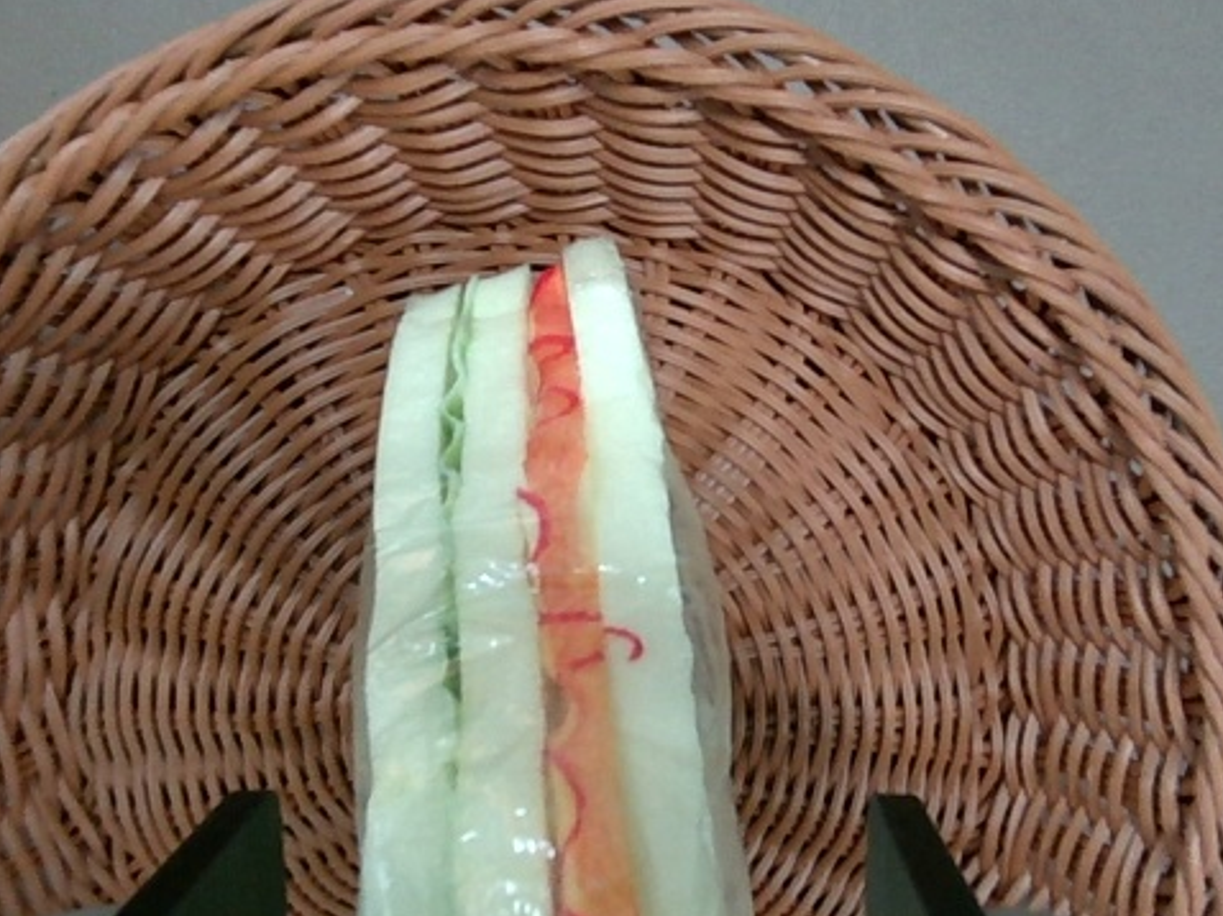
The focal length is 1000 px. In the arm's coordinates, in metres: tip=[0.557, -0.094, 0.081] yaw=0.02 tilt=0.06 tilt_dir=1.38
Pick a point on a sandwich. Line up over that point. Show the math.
Sandwich: pixel (548, 710)
Where the gripper would land: (583, 809)
Error right in the picture ~ -0.003 m
Error up in the picture ~ 0.026 m
Picture right, in the arm's axes = (cos(yaw), sin(yaw)) = (cos(0.02), sin(0.02)) = (1.000, 0.020)
Picture up, in the arm's axes = (-sin(yaw), cos(yaw)) = (-0.020, 1.000)
Move = error right * picture right + error up * picture up = -0.003 * (1.000, 0.020) + 0.026 * (-0.020, 1.000) = (-0.004, 0.026) m
Goal = tip + move = (0.557, -0.094) + (-0.004, 0.026) = (0.553, -0.068) m
Length of the move = sqrt((-0.004)**2 + 0.026**2) = 0.026 m
Lined up already (within 0.02 m)? 0.026 >= 0.02, so no
